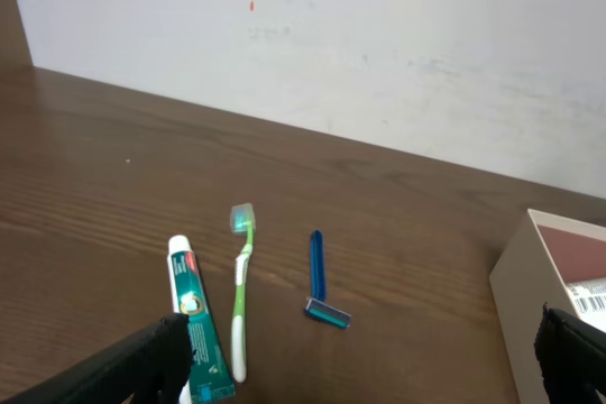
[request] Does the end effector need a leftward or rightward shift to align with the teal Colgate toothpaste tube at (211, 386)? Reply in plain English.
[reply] The lateral correction needed for the teal Colgate toothpaste tube at (211, 386) is to the left.
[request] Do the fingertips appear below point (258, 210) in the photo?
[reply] Yes.
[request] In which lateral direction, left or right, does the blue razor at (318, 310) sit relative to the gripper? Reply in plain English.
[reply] Aligning the TCP with the blue razor at (318, 310) requires a shift to the left.
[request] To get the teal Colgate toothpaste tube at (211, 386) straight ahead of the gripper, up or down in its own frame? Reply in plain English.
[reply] To aim directly at the teal Colgate toothpaste tube at (211, 386), the end effector must shift, in its own frame, down.
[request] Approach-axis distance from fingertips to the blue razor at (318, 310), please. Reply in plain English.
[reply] The forward offset of the blue razor at (318, 310) from the gripper's fingertips along the gripper's axis is 15.8 centimetres.
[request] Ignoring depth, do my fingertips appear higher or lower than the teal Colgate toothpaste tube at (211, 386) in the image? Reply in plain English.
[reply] The fingertips are higher in the image.
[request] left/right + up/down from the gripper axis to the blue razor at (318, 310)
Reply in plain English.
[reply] The sideways and vertical offset from the gripper's axis to the blue razor at (318, 310) is 3.2 centimetres left and 13.8 centimetres down.
